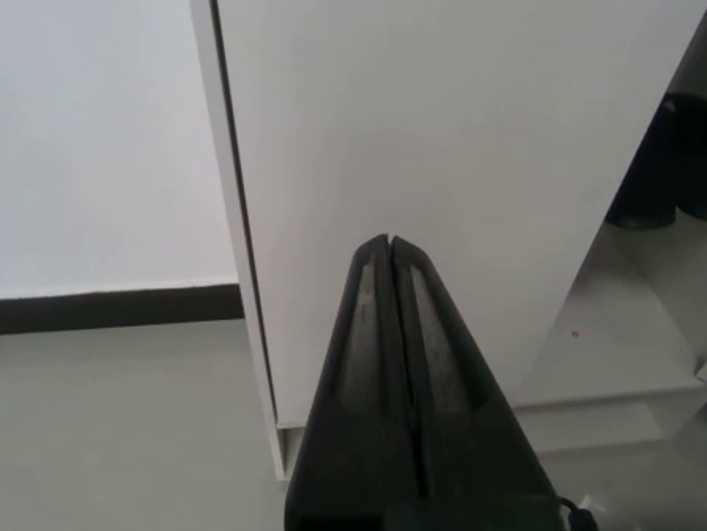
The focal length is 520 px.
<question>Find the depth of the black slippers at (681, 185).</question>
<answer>45.2 cm</answer>
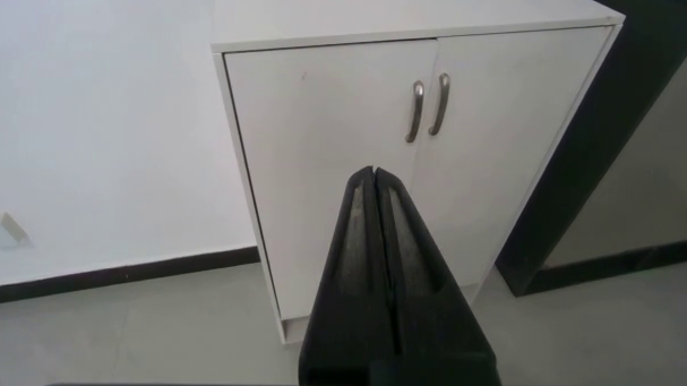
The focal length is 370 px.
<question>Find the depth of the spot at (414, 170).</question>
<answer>56.1 cm</answer>
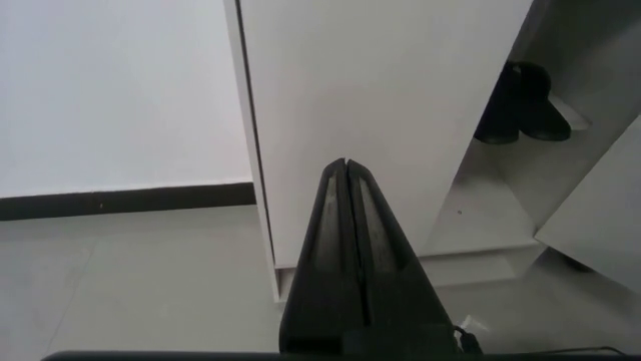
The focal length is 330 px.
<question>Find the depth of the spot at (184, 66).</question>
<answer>55.1 cm</answer>
